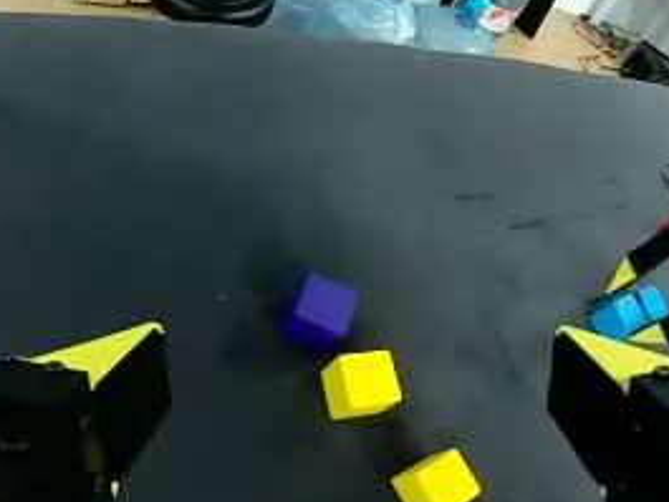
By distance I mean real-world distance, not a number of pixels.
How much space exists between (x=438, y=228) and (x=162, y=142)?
205mm

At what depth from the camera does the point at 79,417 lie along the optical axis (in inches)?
2.95

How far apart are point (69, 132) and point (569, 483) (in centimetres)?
40.1

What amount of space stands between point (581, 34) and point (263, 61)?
8.672 ft

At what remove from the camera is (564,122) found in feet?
1.787

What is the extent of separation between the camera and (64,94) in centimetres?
32.1

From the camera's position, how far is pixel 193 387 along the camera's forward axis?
0.267 metres

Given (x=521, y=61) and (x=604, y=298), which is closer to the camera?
(x=604, y=298)

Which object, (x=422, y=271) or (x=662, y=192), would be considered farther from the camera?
(x=662, y=192)

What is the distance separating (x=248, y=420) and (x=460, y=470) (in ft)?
0.374

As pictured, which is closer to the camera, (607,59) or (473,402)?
(473,402)

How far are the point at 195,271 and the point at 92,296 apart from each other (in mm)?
62

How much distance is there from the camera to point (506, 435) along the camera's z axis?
0.318 meters

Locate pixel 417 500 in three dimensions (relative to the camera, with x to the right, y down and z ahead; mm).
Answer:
(42, 135, 259)

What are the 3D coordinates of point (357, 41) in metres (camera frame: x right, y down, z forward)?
(0.021, -0.197, 0.474)

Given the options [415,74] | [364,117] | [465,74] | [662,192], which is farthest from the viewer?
[662,192]

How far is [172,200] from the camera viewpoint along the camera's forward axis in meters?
0.317

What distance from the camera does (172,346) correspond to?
0.896 feet

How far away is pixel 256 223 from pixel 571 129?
39.3 centimetres

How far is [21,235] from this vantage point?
0.264 m

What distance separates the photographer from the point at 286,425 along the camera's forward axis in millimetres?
276

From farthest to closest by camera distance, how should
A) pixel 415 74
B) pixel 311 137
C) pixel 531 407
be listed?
1. pixel 415 74
2. pixel 311 137
3. pixel 531 407

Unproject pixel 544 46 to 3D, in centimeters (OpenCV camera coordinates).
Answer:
(96.9, -91.0, 217.2)
